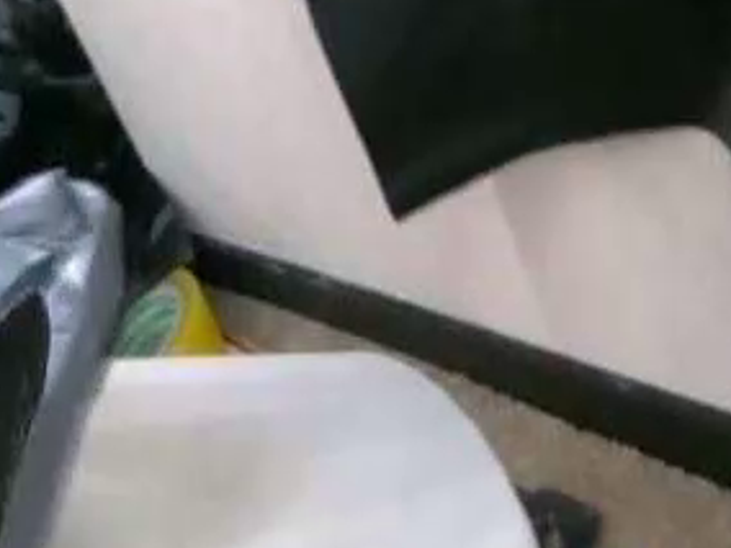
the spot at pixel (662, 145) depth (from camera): 17.0 inches
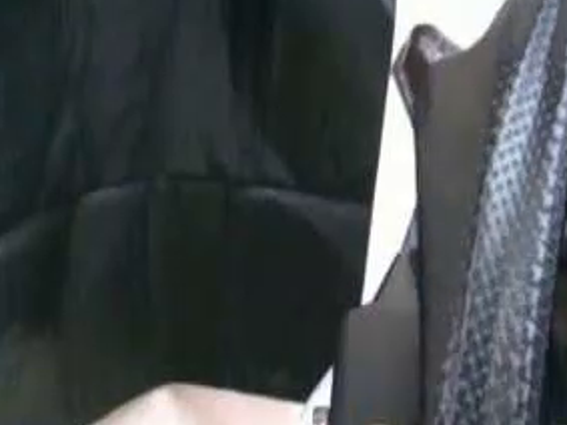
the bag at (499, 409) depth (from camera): 3.4 inches
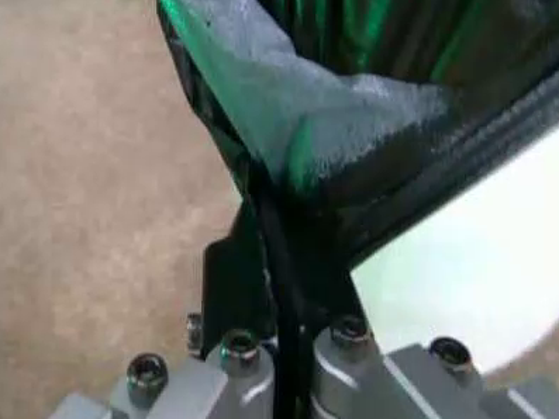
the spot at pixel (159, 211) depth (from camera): 15.4 inches
